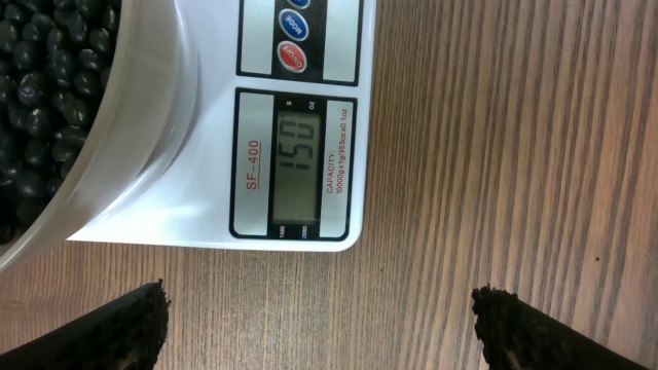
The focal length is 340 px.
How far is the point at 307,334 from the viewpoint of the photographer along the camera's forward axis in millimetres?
180

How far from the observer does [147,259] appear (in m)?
0.174

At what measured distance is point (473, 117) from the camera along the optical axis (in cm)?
17.5

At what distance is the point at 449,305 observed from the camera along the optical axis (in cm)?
18.2

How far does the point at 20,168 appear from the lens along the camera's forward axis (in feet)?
0.362

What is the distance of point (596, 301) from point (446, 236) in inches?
3.72

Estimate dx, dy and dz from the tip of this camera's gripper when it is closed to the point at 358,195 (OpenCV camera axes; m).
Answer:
(0.014, -0.029, 0.065)

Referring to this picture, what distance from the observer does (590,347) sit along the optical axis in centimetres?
6.3

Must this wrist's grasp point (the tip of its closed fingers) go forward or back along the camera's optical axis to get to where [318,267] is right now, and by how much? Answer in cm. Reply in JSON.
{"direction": "forward", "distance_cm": 8.2}

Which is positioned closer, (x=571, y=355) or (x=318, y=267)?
(x=571, y=355)

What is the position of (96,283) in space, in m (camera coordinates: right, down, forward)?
(-0.124, 0.051, 0.175)

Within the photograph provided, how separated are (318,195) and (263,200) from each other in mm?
25

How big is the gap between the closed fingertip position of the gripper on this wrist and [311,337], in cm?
9.8

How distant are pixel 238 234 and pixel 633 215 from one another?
0.693 ft

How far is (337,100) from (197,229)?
8.7cm

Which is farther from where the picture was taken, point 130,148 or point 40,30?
point 40,30

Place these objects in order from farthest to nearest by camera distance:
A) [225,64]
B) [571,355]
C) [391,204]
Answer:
[391,204] > [225,64] > [571,355]

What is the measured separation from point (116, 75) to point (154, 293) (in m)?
0.056

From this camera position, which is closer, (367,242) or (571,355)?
(571,355)

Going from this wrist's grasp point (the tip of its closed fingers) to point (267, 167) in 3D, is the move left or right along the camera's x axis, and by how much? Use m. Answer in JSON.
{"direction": "left", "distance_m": 0.028}

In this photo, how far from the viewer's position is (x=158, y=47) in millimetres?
84

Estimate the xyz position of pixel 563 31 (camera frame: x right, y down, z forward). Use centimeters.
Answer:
(12.2, -8.1, 17.3)

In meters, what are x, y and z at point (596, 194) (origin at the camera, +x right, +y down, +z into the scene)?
(0.145, 0.005, 0.180)

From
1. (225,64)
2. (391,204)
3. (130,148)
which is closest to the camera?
(130,148)

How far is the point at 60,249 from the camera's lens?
173 mm

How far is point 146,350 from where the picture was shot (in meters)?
0.085

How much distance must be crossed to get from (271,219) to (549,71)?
6.40 inches
